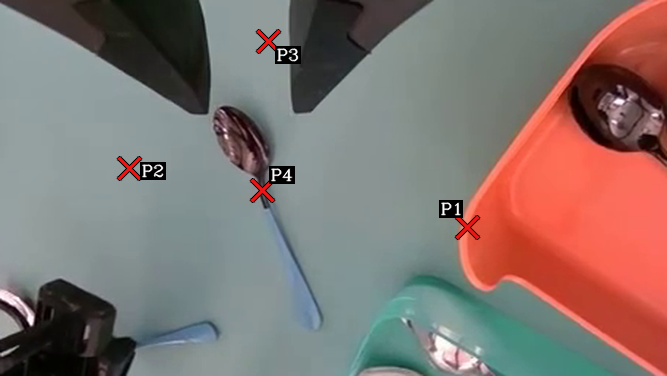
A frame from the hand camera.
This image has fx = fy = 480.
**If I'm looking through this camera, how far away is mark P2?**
Approx. 0.370 m.

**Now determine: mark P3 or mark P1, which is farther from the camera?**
Mark P3.

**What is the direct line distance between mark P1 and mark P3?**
Approx. 0.175 m.

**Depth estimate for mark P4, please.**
Approx. 0.330 m.

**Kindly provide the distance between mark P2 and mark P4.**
Approx. 0.121 m.

